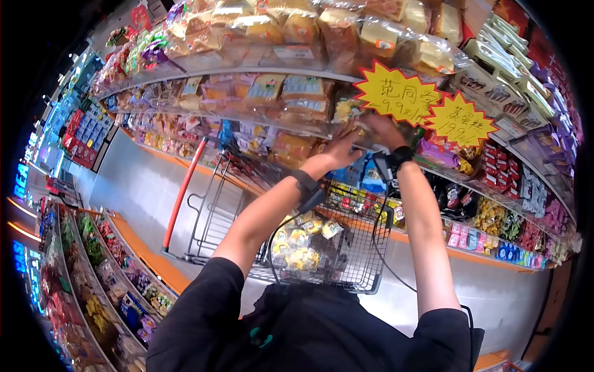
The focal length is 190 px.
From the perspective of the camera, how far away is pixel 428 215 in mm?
281

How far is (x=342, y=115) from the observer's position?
19.22 inches

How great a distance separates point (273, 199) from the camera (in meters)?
0.36

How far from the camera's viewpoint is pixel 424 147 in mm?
428

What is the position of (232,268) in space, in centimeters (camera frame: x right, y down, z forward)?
(-9.5, 11.5, 24.9)

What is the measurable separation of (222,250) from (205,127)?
951 millimetres

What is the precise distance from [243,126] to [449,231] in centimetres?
125.3

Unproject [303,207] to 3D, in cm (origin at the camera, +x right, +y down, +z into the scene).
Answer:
(1.3, 3.8, 41.2)

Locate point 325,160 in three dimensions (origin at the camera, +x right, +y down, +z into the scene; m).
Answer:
(0.061, -0.063, 0.410)

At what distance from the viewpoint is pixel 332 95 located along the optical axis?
18.66 inches

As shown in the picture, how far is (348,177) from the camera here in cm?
70.1

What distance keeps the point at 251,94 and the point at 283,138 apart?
284 millimetres

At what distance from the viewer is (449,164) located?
414mm

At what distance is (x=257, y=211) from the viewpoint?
336mm

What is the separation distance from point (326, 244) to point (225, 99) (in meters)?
1.34

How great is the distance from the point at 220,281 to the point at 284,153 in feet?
2.04

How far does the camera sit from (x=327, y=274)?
1369 millimetres
